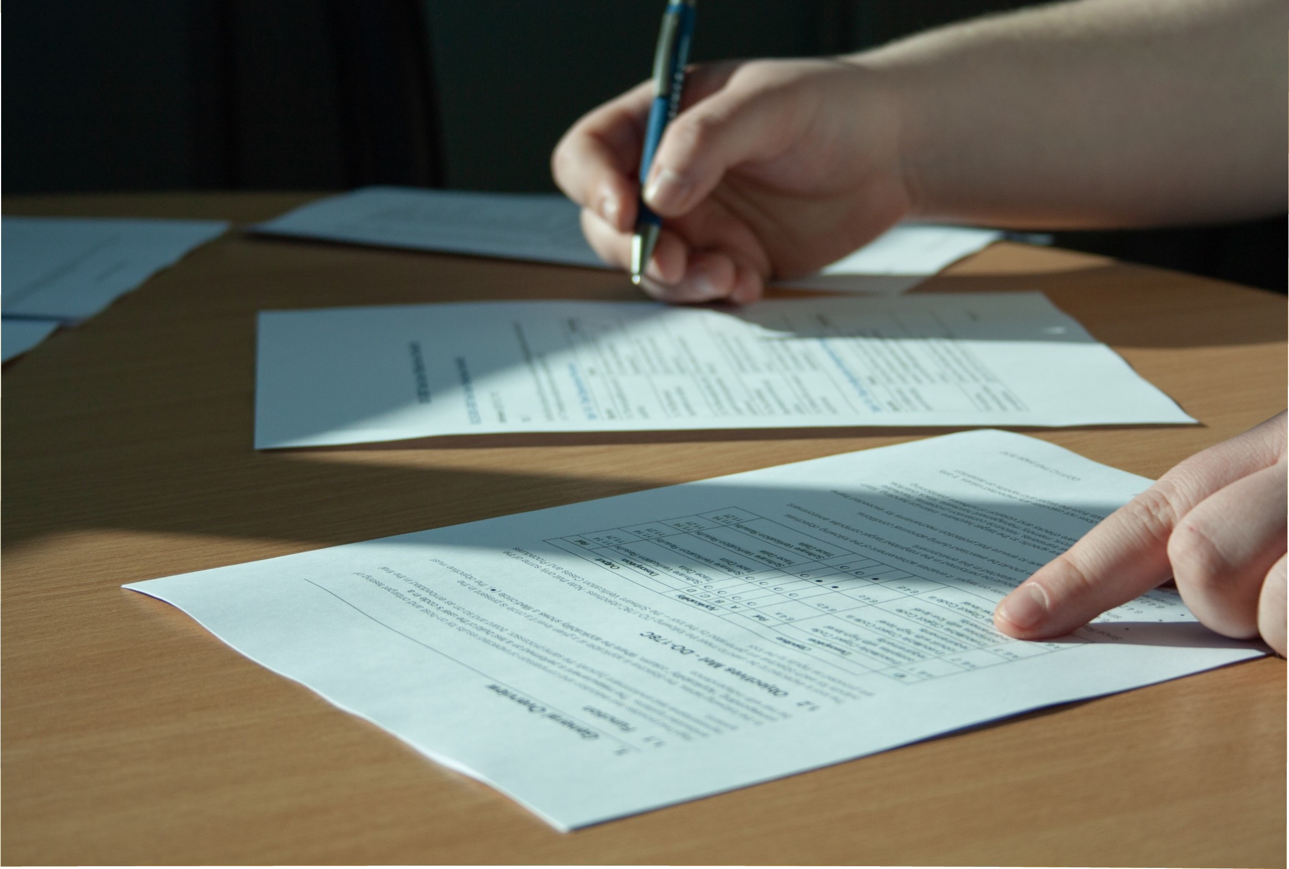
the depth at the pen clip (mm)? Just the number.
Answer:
851
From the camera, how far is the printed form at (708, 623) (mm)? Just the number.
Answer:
523
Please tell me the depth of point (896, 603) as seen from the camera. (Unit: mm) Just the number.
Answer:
533
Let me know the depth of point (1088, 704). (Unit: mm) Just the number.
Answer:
497
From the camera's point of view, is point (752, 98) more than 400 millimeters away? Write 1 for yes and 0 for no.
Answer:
1
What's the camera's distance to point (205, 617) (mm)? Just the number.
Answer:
531
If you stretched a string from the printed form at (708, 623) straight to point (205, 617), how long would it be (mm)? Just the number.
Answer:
147
